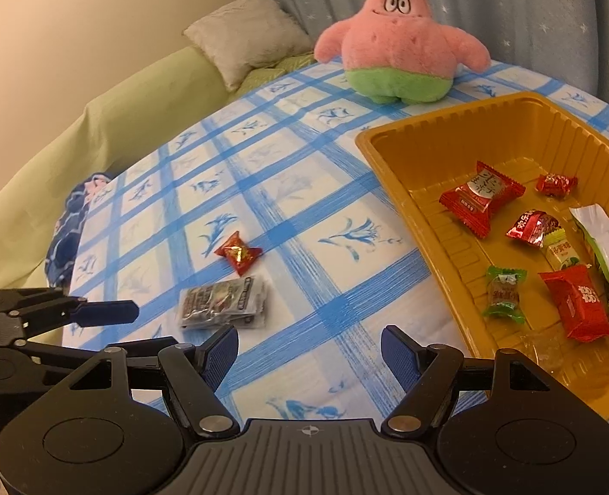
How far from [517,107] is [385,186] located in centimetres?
19.4

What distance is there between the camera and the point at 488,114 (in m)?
0.26

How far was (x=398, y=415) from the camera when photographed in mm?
59

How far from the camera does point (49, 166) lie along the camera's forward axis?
1.13 m

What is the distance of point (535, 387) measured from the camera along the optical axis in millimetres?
64

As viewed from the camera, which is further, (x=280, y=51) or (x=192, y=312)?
(x=280, y=51)

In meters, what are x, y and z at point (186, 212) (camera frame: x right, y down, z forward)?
(-0.161, -0.048, 0.417)

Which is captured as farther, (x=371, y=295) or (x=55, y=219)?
(x=55, y=219)

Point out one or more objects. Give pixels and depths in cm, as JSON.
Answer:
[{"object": "blue cloth", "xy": [70, 223], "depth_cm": 100.0}, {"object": "orange tray", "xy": [401, 163], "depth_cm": 28.2}, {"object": "grey cushion", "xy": [246, 36], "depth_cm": 111.7}, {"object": "green sofa", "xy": [109, 129], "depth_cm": 116.3}, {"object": "small red candy", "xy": [239, 252], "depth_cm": 30.4}, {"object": "pink star plush", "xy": [401, 49], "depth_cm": 33.8}]

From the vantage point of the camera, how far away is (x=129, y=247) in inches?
16.29

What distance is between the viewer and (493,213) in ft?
0.77

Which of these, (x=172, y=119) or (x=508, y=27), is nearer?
(x=508, y=27)

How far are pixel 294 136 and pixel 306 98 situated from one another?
5.58 inches

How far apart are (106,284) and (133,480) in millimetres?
415

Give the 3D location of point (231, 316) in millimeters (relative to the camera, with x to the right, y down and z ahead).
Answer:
(-60, 56, 255)

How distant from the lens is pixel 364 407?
18.7cm

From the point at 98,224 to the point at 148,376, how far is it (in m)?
0.55

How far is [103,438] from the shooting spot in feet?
0.14
